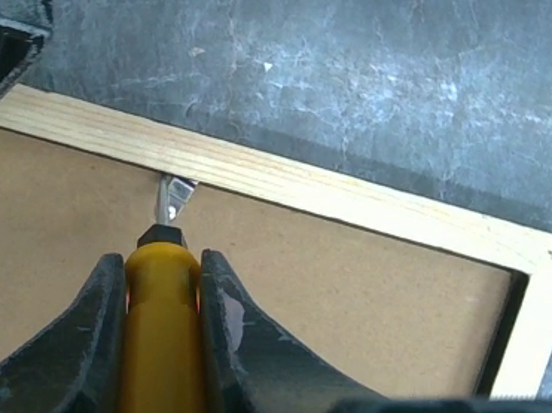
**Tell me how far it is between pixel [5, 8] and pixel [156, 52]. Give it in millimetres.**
92 millimetres.

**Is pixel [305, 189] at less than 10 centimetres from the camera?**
No.

